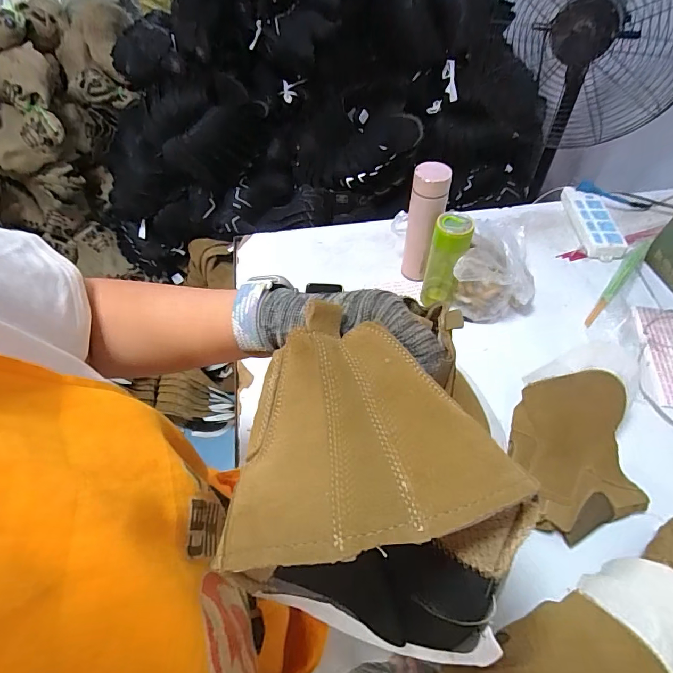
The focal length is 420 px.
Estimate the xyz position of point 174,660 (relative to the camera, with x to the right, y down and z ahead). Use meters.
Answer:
(-0.076, 0.153, 0.198)

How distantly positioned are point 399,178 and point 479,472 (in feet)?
5.544

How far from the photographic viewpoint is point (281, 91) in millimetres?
1726

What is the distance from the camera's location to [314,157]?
1.753 metres

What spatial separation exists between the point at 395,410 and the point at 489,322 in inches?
25.52

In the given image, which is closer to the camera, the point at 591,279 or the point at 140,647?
the point at 140,647

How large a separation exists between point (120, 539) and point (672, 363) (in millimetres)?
887

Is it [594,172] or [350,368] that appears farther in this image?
[594,172]

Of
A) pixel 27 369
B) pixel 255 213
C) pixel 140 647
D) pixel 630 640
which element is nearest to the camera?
pixel 140 647

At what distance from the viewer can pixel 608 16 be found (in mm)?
1024

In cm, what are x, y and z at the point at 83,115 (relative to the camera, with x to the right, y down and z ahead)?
(-110.5, -96.7, 183.2)

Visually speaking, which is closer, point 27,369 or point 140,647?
point 140,647

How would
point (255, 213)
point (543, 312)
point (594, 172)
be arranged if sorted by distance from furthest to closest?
1. point (255, 213)
2. point (594, 172)
3. point (543, 312)

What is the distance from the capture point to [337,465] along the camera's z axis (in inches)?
8.45

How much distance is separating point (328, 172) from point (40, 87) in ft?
3.774

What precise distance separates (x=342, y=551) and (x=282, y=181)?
1745 mm

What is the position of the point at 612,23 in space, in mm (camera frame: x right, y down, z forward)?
(680, -774, 1035)

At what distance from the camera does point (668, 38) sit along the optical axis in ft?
3.337

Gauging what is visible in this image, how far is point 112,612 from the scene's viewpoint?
0.187 metres

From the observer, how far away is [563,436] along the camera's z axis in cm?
59.3

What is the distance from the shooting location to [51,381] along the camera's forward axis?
9.62 inches

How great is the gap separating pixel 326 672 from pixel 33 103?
2.075 meters

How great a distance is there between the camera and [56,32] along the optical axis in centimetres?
183.8
